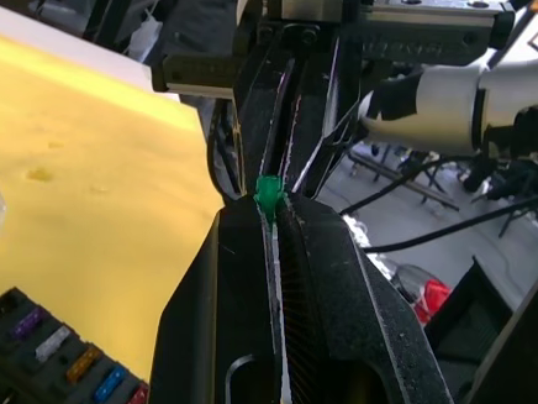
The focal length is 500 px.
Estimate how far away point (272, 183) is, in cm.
10.1
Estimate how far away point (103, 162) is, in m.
0.427
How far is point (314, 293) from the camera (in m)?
0.066
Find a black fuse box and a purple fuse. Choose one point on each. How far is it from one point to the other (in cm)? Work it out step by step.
Black fuse box: at (40, 382), depth ≈ 20.2 cm
Purple fuse: at (33, 318), depth ≈ 22.5 cm
Difference across the image ≈ 2.3 cm
Depth difference = 22.5 - 20.2 = 2.3 cm
Total distance = √(difference across the image² + depth difference²) = √(2.3² + 2.3²) = 3.3 cm
